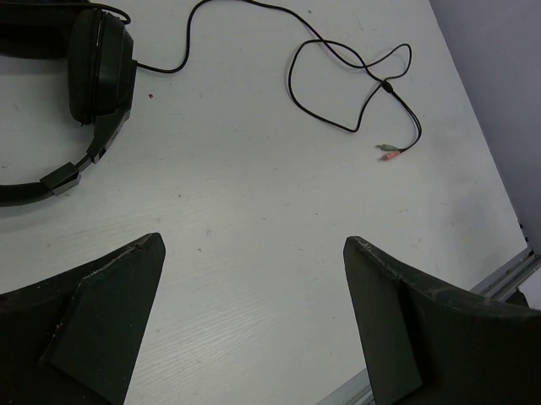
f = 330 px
(1) Forward gap along the approach axis between gripper tips and the earcup located at [100, 63]?
Solution: 15.0cm
(2) What lateral correction lines the TCP up with the thin headband located at [63, 176]?
Solution: 14.2cm to the left
(3) How big is the sideways gap from the hand to the earcup located at [100, 63], and which way?
Solution: 11.6cm to the left
(4) Project the fingertip-to-thin headband located at [63, 176] vector onto the approach axis: how long is it?
Solution: 8.6cm
